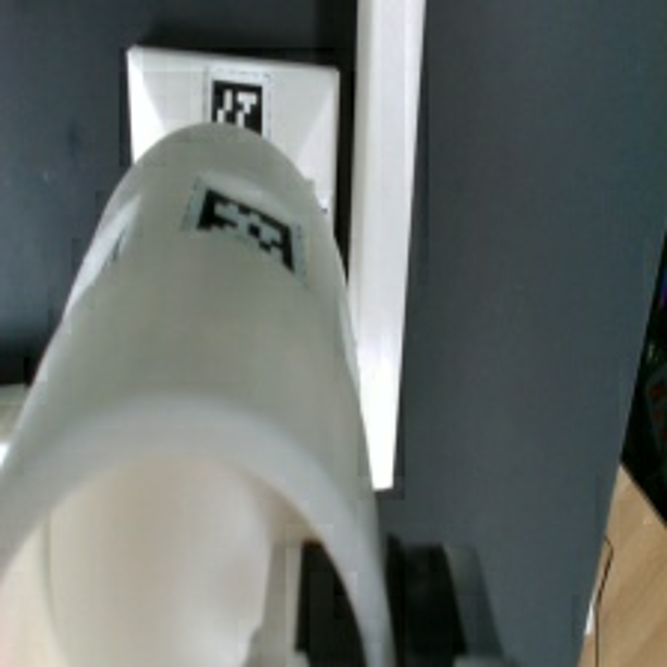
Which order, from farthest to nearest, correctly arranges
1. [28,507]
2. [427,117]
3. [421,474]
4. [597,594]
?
[597,594] → [421,474] → [427,117] → [28,507]

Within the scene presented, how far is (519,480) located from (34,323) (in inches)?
10.00

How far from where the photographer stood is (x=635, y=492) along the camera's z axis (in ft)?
4.058

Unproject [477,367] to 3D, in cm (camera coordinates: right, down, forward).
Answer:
(7.5, 1.2, 25.1)

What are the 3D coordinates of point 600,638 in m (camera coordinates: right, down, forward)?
(0.743, 0.497, 1.340)

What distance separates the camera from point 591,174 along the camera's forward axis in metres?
0.236

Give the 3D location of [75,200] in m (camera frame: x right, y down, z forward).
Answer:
(-0.113, -0.031, 0.204)

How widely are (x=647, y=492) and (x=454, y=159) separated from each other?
45.53 inches

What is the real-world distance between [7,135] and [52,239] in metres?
0.028

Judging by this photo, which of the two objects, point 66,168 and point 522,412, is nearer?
point 66,168

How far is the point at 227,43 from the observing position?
19.8cm

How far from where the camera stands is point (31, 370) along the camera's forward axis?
0.712 ft

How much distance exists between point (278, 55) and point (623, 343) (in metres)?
0.206

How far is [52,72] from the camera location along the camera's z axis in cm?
19.1

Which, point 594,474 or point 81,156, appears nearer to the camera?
point 81,156

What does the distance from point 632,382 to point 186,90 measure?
25.2cm

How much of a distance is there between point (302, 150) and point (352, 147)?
0.027 m

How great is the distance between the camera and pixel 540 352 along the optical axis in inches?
10.03

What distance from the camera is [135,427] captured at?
7.7cm

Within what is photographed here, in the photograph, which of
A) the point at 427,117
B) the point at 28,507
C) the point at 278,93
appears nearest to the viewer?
the point at 28,507

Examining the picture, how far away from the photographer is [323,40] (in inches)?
8.02

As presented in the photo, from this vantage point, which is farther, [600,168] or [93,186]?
[600,168]

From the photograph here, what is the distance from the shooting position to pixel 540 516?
0.280m
